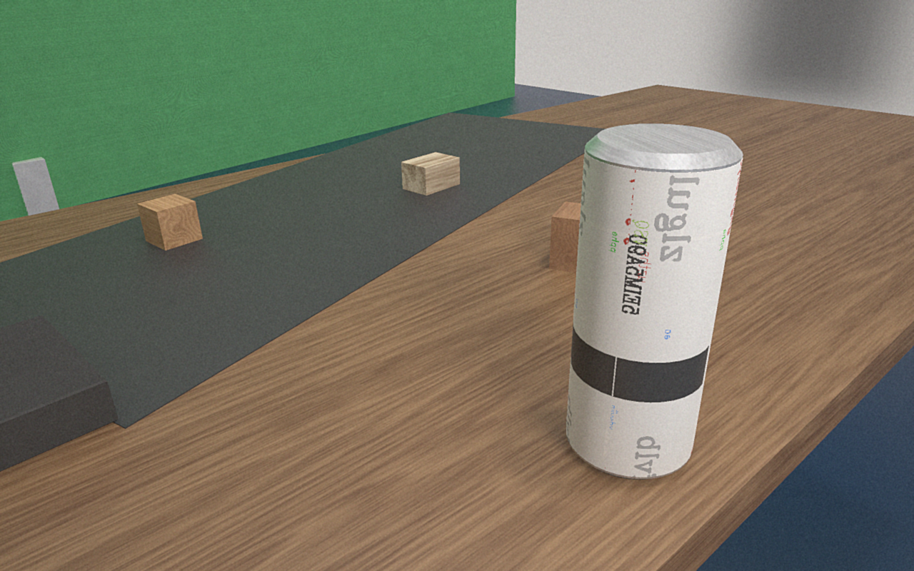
pixel (877, 226) vs pixel (57, 410) farther ... Pixel (877, 226).
the block at pixel (430, 173) vs the can at pixel (647, 292) farther ... The block.
pixel (459, 263) vs pixel (657, 249) farther ... Pixel (459, 263).
pixel (585, 337) distance from lens ... 25.2 centimeters.
